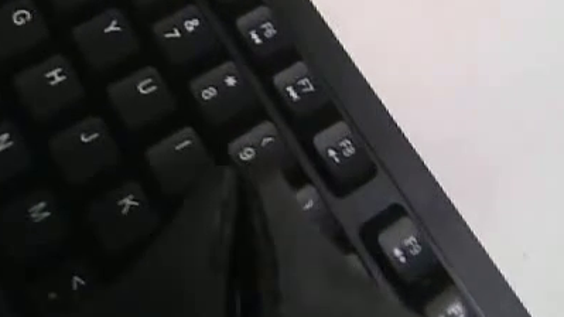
* **fingertip centering move for the keyboard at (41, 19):** 0.050 m to the left and 0.018 m up
* **the keyboard depth (from camera):** 0.187 m
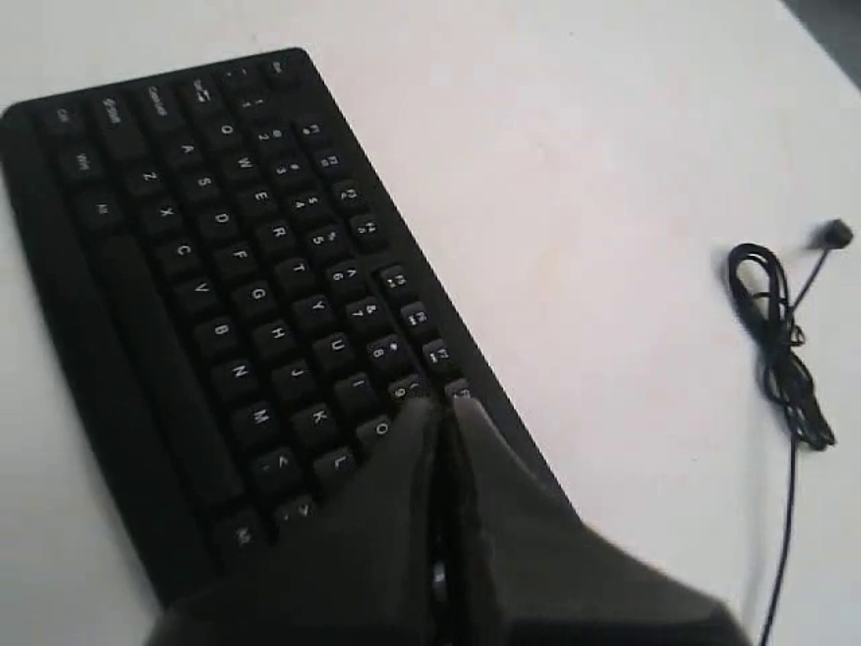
* **the keyboard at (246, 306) depth (from camera):** 0.262 m
